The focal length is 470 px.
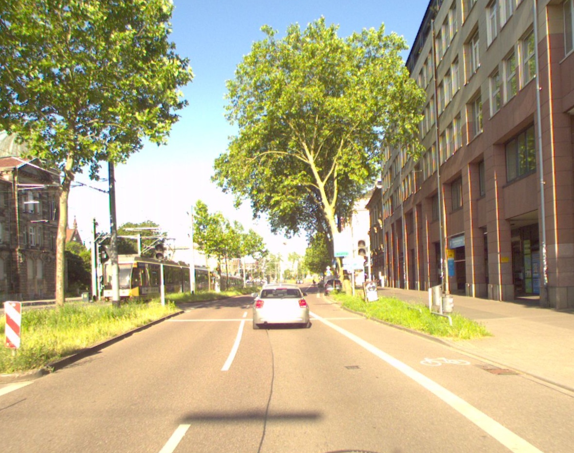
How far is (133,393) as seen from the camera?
6407mm

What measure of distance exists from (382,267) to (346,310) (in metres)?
44.9

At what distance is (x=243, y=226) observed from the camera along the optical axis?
60.5 metres

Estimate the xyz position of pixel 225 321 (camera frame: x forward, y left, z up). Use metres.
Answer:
(17.65, 2.27, -3.55)

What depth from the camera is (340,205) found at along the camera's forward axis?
55628 millimetres

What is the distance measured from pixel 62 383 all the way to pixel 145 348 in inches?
142

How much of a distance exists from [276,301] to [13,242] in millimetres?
59482

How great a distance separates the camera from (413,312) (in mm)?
14438

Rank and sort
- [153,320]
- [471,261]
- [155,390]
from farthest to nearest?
[471,261] → [153,320] → [155,390]

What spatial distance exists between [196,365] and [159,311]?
1088cm

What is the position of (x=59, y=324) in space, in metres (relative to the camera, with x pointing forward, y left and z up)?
(13.36, 6.49, -2.80)

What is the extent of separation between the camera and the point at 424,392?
6.23m

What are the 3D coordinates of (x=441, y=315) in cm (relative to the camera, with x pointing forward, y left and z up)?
(1313, -438, -249)

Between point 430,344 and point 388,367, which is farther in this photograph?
point 430,344

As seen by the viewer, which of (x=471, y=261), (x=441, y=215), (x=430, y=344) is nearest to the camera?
(x=430, y=344)

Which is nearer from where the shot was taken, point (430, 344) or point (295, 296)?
point (430, 344)

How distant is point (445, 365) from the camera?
8097 mm

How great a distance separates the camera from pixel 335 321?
659 inches

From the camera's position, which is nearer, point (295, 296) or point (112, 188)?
point (295, 296)

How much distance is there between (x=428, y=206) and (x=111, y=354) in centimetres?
3162

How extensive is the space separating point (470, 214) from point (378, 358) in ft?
64.6

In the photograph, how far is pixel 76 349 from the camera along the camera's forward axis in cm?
961

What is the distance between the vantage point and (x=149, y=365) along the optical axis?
861 cm
